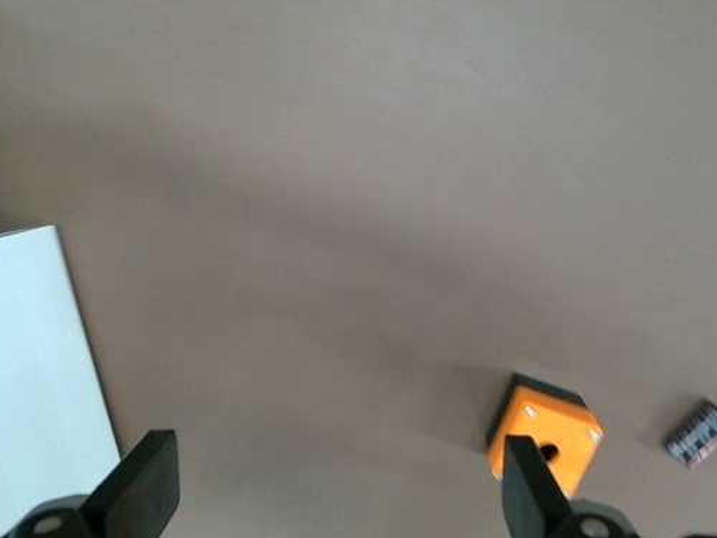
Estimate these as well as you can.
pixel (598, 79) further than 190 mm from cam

Yes

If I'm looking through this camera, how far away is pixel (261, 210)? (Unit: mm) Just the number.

518

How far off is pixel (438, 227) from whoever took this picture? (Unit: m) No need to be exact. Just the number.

0.50

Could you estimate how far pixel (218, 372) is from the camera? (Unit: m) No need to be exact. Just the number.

0.57

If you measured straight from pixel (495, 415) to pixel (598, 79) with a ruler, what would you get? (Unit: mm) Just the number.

326

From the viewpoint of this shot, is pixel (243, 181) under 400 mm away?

No

